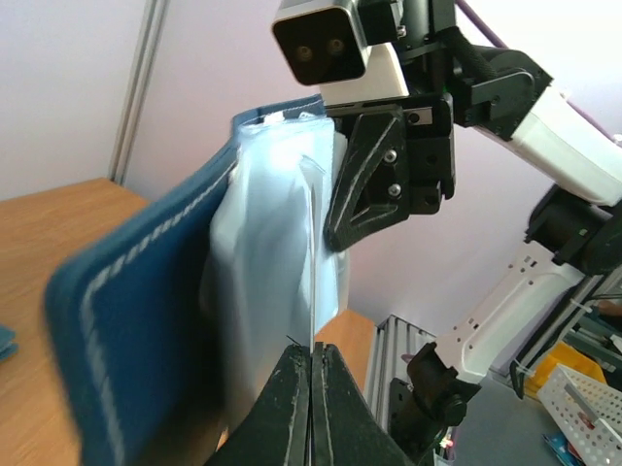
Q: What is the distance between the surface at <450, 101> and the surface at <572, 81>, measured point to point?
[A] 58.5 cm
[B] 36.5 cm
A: A
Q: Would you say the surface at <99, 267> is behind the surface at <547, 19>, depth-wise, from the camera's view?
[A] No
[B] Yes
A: A
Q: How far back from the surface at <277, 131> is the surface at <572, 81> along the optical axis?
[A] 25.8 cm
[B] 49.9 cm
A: B
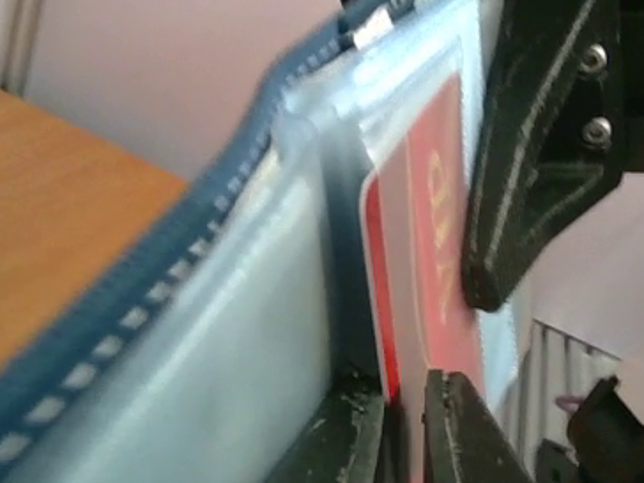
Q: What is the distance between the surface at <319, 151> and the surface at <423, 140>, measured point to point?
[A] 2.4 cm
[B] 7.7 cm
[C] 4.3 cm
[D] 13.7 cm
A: A
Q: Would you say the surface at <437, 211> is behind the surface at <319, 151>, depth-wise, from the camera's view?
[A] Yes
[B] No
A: A
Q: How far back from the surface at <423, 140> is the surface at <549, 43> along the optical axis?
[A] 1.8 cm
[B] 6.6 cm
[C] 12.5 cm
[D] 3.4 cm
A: D
